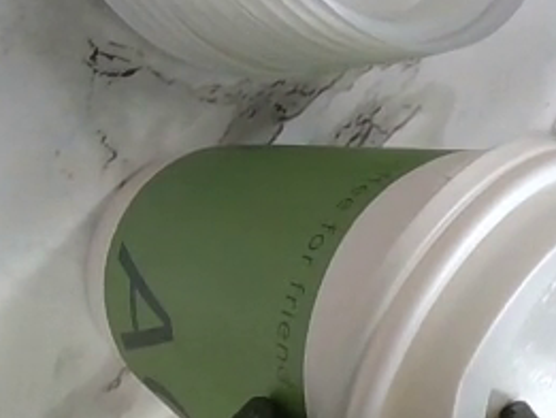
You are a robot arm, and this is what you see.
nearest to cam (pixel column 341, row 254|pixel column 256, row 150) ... pixel column 341, row 254
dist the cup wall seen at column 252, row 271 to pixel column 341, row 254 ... 2.4cm
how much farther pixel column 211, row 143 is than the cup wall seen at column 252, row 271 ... 7.6cm
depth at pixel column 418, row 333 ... 11.5cm
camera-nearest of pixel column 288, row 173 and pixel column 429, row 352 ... pixel column 429, row 352
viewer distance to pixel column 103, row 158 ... 20.8cm
